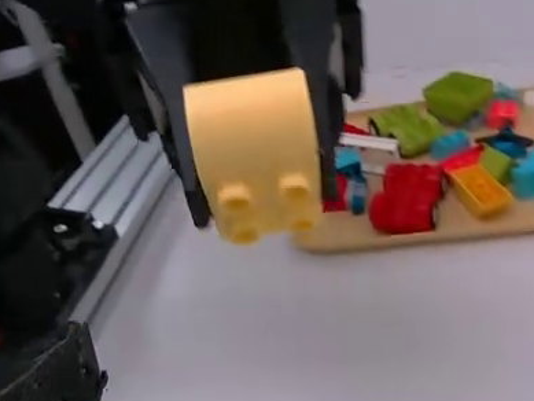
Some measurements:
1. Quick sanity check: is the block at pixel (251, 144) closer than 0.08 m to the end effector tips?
yep
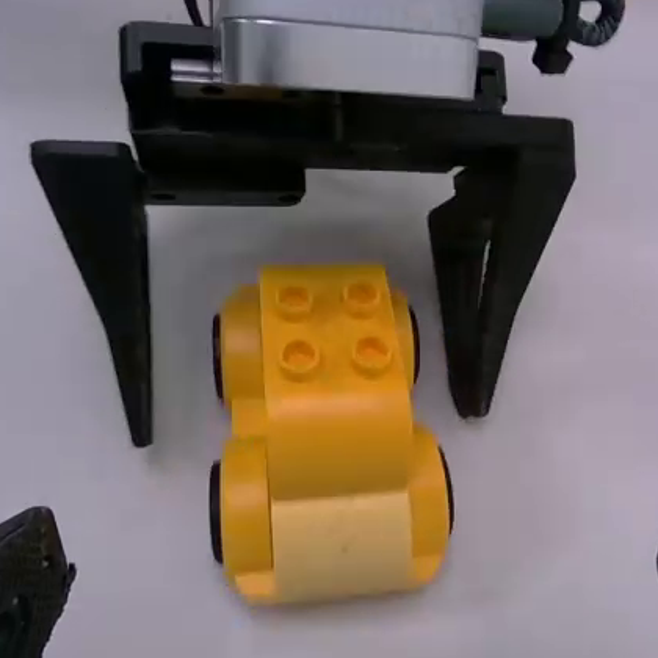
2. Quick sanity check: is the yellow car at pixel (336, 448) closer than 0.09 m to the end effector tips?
yep
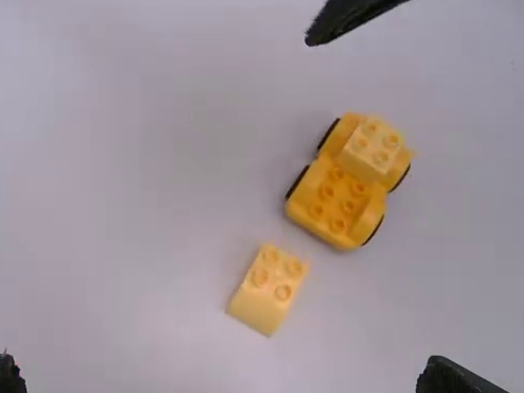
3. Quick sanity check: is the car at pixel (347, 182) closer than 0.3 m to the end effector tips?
yep
